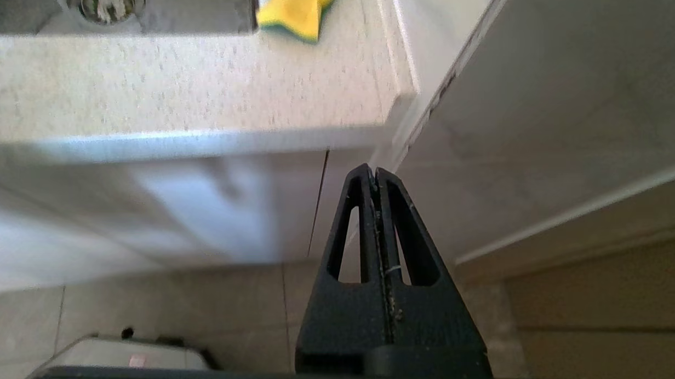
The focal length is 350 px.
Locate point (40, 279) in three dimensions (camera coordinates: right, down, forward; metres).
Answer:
(-0.783, 0.237, 0.922)

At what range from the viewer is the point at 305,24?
32.3cm

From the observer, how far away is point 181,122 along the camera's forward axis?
0.947ft

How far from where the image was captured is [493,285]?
1.23 m

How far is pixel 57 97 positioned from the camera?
0.940ft

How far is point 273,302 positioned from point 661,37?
108.8 centimetres

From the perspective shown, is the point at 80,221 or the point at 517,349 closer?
the point at 80,221

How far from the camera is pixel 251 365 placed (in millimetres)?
1044

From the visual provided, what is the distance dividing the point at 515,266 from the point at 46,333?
1.35 metres

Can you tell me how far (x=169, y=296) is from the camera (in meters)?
1.09

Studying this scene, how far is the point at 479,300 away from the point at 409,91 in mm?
1128

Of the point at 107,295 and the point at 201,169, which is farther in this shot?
the point at 107,295

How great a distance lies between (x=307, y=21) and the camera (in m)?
0.33

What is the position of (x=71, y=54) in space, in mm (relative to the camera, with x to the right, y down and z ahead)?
(-227, -116, 301)

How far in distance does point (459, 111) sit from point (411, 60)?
0.06 meters

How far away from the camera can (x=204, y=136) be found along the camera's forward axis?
0.29 metres

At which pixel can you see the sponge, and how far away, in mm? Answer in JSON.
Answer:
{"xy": [294, 13], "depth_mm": 322}
